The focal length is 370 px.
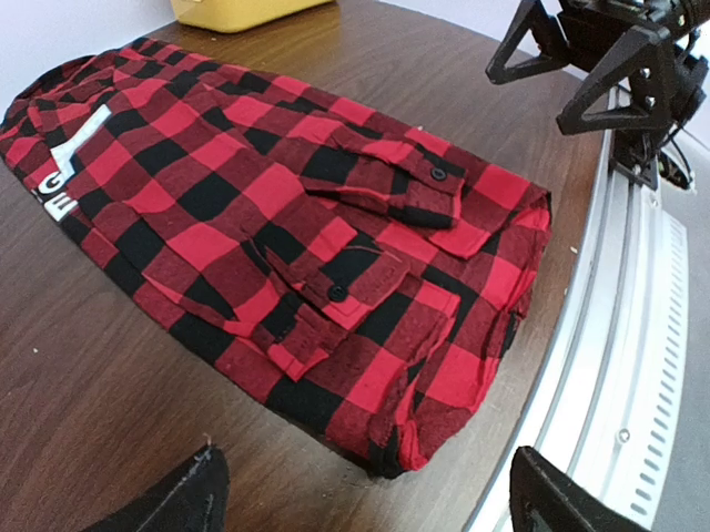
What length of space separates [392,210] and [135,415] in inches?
8.51

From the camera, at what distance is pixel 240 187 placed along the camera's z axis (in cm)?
26.3

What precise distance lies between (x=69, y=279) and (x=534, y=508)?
1.013ft

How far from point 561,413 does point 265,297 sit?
199mm

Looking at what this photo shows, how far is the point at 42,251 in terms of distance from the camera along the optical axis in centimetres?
23.3

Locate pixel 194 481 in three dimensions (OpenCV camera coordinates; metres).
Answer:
(-0.041, 0.049, 0.074)

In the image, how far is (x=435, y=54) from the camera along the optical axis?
17.64 inches

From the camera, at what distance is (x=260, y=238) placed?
246 mm

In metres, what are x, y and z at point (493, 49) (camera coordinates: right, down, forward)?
(0.204, -0.360, 0.492)

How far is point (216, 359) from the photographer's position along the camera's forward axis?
20.1 cm

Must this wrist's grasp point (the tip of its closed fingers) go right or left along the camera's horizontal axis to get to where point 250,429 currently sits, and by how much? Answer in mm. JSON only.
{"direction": "left", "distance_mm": 63}

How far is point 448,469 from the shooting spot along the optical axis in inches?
7.21

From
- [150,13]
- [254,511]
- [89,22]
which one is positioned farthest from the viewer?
[150,13]

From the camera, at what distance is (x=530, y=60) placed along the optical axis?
24.4 cm

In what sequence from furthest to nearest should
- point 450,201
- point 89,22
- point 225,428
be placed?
point 89,22
point 450,201
point 225,428

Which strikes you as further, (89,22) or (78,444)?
(89,22)

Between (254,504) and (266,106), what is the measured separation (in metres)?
0.330

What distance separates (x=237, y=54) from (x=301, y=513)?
0.502 metres

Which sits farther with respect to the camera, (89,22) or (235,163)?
(89,22)

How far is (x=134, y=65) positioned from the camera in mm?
370

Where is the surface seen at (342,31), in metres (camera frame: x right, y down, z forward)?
(-0.032, -0.363, 0.470)

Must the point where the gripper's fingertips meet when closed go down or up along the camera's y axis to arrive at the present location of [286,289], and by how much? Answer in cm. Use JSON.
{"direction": "up", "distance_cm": 4.6}

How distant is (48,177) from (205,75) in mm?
199

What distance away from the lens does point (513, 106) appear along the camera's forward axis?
1.278 feet

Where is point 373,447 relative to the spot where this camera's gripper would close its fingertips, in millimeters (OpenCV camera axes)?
(3, 26, 69)

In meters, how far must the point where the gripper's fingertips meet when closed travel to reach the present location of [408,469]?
0.082

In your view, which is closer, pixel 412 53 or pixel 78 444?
pixel 78 444
